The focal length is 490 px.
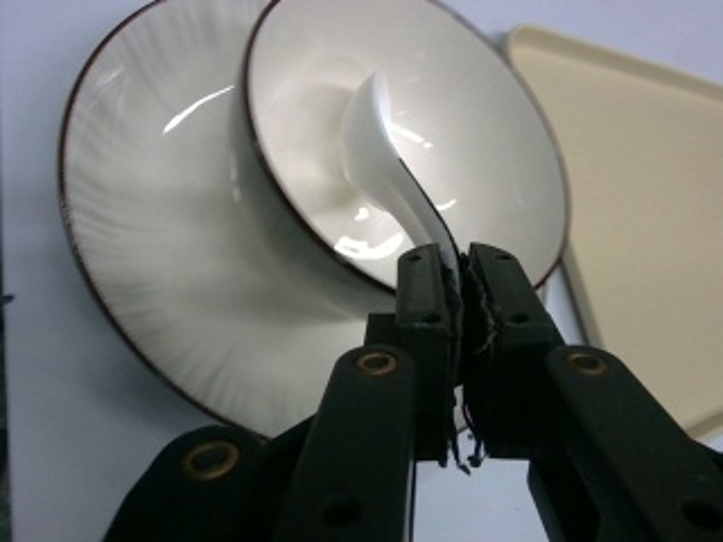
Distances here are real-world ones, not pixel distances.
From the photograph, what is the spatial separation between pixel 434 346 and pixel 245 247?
11.0 centimetres

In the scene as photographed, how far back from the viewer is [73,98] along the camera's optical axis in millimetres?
140

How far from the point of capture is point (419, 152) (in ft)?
0.615

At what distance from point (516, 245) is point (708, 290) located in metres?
0.245

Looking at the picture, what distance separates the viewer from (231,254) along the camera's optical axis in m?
0.171

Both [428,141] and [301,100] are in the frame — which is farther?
[428,141]

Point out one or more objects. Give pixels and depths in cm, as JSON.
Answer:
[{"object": "white spoon", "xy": [389, 170], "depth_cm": 13.1}, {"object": "bowl", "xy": [493, 136], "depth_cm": 17.8}, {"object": "matching plate", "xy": [141, 258], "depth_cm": 15.1}]

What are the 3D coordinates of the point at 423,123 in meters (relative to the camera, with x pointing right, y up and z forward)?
(0.024, 0.056, 0.184)

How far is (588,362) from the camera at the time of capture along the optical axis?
0.072m

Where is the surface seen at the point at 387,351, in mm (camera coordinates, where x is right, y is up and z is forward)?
(4, -12, 76)

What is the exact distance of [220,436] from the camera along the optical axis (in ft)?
0.207

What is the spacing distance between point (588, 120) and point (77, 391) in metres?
0.315

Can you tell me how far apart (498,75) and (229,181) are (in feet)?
0.343

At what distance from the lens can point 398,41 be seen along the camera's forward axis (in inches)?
6.53

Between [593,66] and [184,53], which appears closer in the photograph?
[184,53]

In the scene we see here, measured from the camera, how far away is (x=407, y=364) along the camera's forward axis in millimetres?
72

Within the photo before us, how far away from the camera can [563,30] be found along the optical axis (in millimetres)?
342

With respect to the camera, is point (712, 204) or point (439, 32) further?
point (712, 204)
